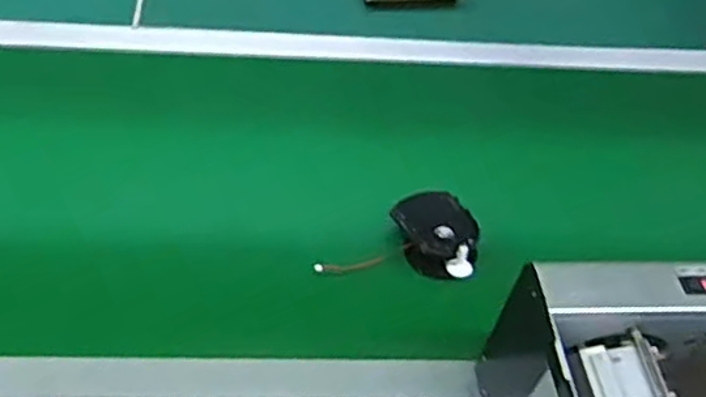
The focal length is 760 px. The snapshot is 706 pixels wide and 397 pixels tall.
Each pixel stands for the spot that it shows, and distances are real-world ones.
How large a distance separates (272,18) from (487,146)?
45.5 cm

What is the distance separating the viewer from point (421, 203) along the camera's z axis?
2.221 feet

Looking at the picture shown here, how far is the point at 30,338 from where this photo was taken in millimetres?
646

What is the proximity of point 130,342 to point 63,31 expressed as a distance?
37.2 cm

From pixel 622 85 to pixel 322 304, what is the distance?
2.120 ft

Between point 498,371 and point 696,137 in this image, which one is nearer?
point 498,371

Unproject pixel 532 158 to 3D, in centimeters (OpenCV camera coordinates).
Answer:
(28.0, -6.0, 123.1)

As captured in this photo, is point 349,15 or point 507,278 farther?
point 507,278

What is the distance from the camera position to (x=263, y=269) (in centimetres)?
70.0

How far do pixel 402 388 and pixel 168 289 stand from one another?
0.245 meters

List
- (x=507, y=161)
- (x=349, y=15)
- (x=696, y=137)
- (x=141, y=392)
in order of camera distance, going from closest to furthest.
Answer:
1. (x=141, y=392)
2. (x=349, y=15)
3. (x=696, y=137)
4. (x=507, y=161)

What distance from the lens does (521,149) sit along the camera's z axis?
1.230m

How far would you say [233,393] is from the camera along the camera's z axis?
55.3 cm

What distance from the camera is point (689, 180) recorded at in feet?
3.796

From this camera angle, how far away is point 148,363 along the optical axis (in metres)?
0.565

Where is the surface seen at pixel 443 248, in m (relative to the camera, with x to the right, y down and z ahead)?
(0.074, 0.043, 0.642)

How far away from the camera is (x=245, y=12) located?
3.048ft

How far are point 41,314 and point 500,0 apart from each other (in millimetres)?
951

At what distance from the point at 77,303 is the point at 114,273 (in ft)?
0.136

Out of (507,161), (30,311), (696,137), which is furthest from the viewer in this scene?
(507,161)

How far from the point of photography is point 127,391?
54.5 centimetres

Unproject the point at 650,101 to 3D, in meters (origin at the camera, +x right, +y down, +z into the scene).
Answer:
(0.415, -0.134, 1.116)
